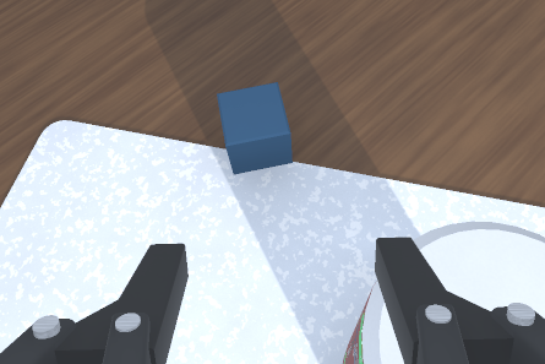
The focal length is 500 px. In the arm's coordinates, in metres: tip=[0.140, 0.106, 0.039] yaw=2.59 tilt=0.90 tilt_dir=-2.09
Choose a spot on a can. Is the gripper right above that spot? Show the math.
Can: pixel (490, 282)
Where the gripper would land, going straight down: (294, 343)
Gap right in the image ≈ 0.057 m
Gap up in the image ≈ -0.003 m
Image right, in the arm's axes = (cos(yaw), sin(yaw)) = (cos(2.59), sin(2.59)) = (-0.852, 0.524)
Image up, in the arm's axes = (-sin(yaw), cos(yaw)) = (-0.524, -0.852)
Move = gap right * image right + gap up * image up = 0.057 * (-0.852, 0.524) + (-0.003) * (-0.524, -0.852) = (-0.047, 0.032) m
New position = tip + move = (0.140, 0.106) + (-0.047, 0.032) = (0.093, 0.138) m
Distance to move = sqrt((-0.047)^2 + 0.032^2) = 0.057 m
Lined up (within 0.02 m)? 0.057 >= 0.02, so no
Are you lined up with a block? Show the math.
Block: pixel (255, 128)
Where the gripper would land, going straight down: (294, 343)
Gap right in the image ≈ -0.015 m
Gap up in the image ≈ 0.100 m
Image right, in the arm's axes = (cos(yaw), sin(yaw)) = (cos(2.59), sin(2.59)) = (-0.852, 0.524)
Image up, in the arm's axes = (-sin(yaw), cos(yaw)) = (-0.524, -0.852)
Move = gap right * image right + gap up * image up = -0.015 * (-0.852, 0.524) + 0.100 * (-0.524, -0.852) = (-0.040, -0.093) m
New position = tip + move = (0.140, 0.106) + (-0.040, -0.093) = (0.100, 0.013) m
Distance to move = sqrt((-0.040)^2 + (-0.093)^2) = 0.101 m
Lined up (within 0.02 m)? 0.101 >= 0.02, so no
